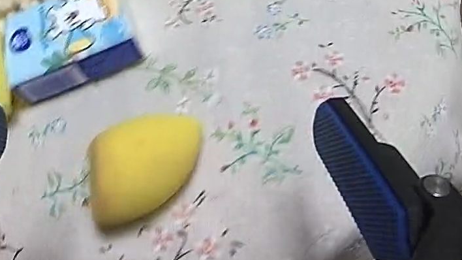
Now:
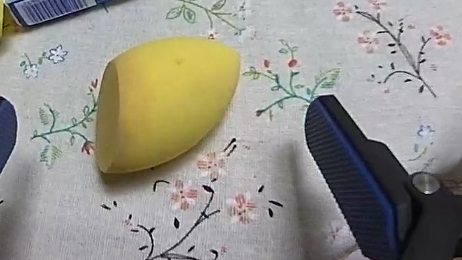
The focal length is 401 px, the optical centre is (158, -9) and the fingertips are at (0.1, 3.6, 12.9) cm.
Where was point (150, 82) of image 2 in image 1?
[121, 157]
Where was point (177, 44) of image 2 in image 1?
[143, 124]
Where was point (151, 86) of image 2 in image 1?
[122, 159]
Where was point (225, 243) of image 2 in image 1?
out of view
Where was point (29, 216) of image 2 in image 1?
[43, 259]
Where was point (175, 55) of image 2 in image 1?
[138, 136]
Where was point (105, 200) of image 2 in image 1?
[102, 245]
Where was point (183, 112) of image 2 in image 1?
[149, 178]
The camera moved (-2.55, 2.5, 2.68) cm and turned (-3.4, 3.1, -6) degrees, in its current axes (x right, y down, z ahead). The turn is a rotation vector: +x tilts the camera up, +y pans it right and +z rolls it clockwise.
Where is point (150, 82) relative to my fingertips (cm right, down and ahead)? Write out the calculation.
Match in image 1: (121, 157)
Lens distortion: large, but it has little effect on this depth
Without the rotation = (121, 157) rotated by (3.4, -3.1, 6) degrees = (84, 125)
Disparity in x = 84 - 150 = -66 px
Pixels from centre = 84 - 158 = -74 px
Depth = (focal length * move right - pixels from centre * move ahead) / disparity = (401 * (-2.55) - (-74) * 2.68) / (-66) = (-1022.55 - (-198.32)) / (-66) = -824.23 / (-66) = 12.5 cm
Right of the camera = (x - centre x) * depth / focal length = (150 - 158) * 12.5 / 401 = -0.2 cm
Down from the camera = (y - centre y) * depth / focal length = (82 - (-9)) * 12.5 / 401 = 2.8 cm
Offset = (right, down, depth) - fingertips = (-0.2, 2.8, 12.5) - (0.1, 3.6, 12.9) = (-0.3, -0.8, -0.4) cm
Between the fingers? yes
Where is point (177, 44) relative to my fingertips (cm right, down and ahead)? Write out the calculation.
Match in image 1: (143, 124)
Lens distortion: small
Without the rotation = (143, 124) rotated by (3.4, -3.1, 6) degrees = (109, 95)
Disparity in x = 109 - 177 = -68 px
Pixels from centre = 109 - 158 = -49 px
Depth = (focal length * move right - pixels from centre * move ahead) / disparity = (401 * (-2.55) - (-49) * 2.68) / (-68) = (-1022.55 - (-131.32)) / (-68) = -891.23 / (-68) = 13.1 cm
Right of the camera = (x - centre x) * depth / focal length = (177 - 158) * 13.1 / 401 = 0.6 cm
Down from the camera = (y - centre y) * depth / focal length = (44 - (-9)) * 13.1 / 401 = 1.7 cm
Offset = (right, down, depth) - fingertips = (0.6, 1.7, 13.1) - (0.1, 3.6, 12.9) = (0.5, -1.9, 0.2) cm
Between the fingers? no
